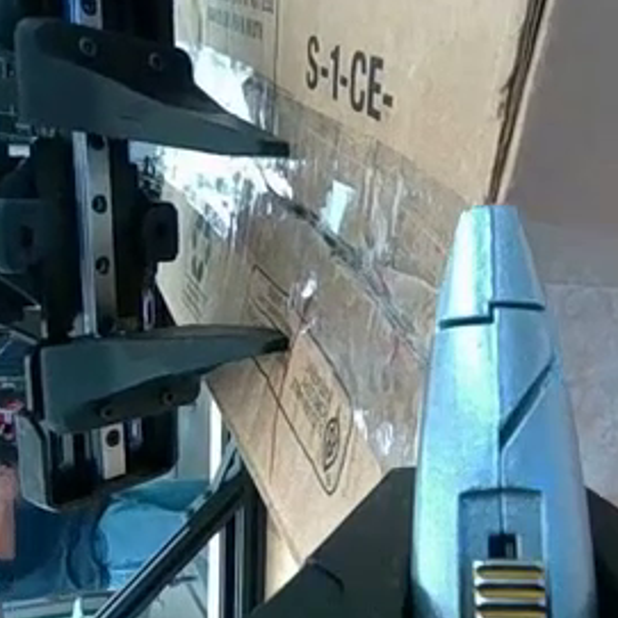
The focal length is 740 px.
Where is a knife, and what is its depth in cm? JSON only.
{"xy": [484, 427], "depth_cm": 7.7}
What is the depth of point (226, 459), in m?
0.614
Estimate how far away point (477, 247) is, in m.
0.090
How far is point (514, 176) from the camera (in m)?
0.119
